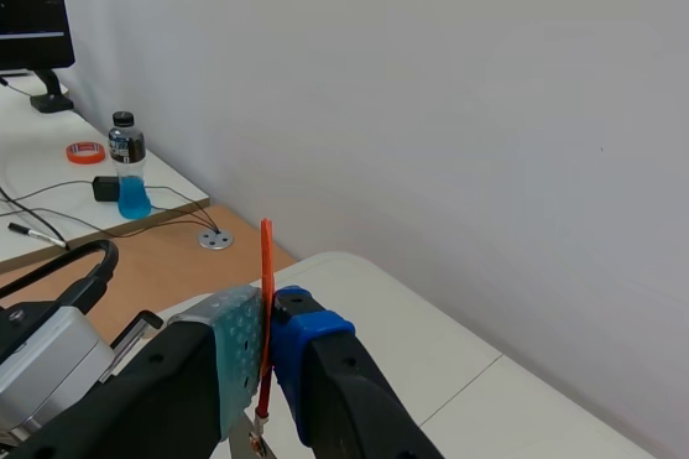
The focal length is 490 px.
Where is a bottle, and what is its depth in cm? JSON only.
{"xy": [126, 139], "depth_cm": 94.5}
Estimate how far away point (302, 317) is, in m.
0.108
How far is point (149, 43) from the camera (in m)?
1.110
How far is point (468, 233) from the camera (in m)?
0.710
